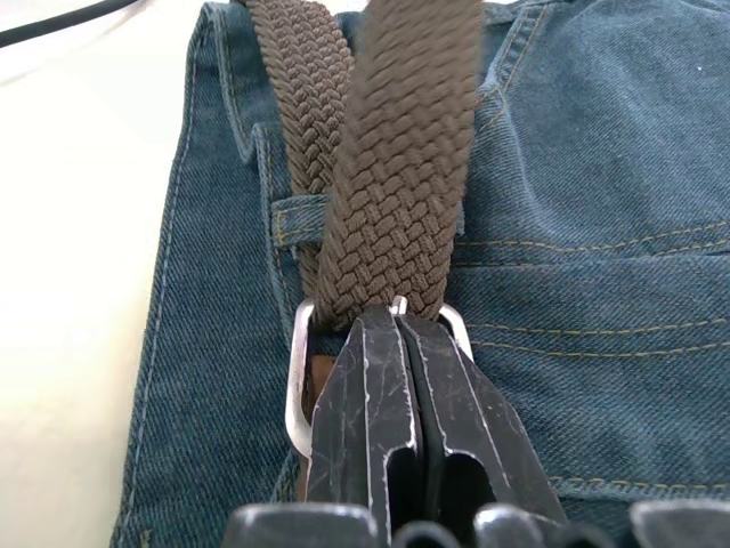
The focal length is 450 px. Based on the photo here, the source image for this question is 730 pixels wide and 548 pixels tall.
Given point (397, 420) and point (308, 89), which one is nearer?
point (397, 420)

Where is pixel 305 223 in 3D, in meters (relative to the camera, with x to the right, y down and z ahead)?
(-0.015, -0.012, 0.111)

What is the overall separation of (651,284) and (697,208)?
3.8 cm

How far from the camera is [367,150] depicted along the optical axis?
97mm

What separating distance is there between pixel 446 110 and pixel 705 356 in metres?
0.084

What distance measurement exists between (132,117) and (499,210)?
0.139m

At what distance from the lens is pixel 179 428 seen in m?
0.099

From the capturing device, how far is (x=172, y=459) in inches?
3.78

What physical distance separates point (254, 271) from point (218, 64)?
83 mm

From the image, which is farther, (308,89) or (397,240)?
(308,89)

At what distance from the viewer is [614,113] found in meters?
0.155

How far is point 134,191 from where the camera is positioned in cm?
14.9

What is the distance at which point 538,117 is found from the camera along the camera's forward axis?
0.156 m

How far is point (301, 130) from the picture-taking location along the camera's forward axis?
0.388 feet

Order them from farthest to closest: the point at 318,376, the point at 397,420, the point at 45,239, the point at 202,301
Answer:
the point at 45,239, the point at 202,301, the point at 318,376, the point at 397,420

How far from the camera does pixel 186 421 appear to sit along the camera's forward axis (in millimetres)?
100

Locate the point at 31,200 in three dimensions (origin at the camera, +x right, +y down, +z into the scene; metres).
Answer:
(-0.110, -0.024, 0.146)

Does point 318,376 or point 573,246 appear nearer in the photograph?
point 318,376

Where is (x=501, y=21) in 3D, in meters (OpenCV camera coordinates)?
(0.060, -0.110, 0.194)

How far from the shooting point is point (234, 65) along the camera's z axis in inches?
6.07

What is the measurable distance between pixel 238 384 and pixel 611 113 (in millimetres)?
151

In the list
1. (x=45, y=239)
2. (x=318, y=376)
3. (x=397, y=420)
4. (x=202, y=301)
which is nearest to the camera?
(x=397, y=420)
